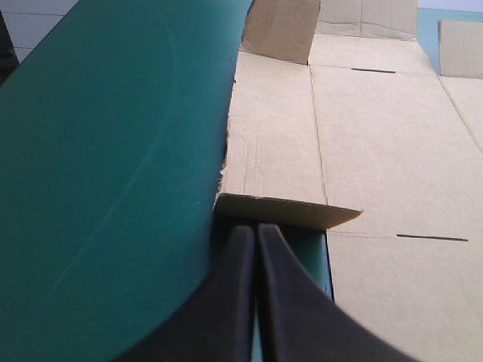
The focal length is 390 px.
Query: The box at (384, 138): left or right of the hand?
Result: Right.
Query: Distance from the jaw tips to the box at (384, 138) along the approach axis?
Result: Approx. 32.2 centimeters.
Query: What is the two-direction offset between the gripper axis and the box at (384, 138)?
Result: Right: 15.0 centimeters / down: 7.4 centimeters.
